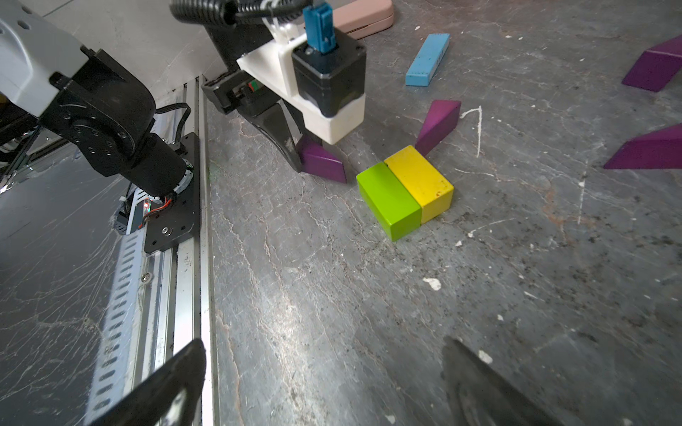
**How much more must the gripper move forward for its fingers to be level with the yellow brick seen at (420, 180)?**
12.9 cm

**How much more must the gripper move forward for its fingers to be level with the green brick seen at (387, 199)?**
12.3 cm

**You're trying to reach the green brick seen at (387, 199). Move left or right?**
right

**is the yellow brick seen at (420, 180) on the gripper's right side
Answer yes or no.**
yes

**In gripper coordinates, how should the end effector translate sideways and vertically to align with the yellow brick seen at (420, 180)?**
7.6 cm to the right and 2.1 cm up

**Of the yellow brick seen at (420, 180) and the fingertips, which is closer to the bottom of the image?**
the fingertips

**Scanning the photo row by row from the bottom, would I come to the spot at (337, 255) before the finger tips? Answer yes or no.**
no

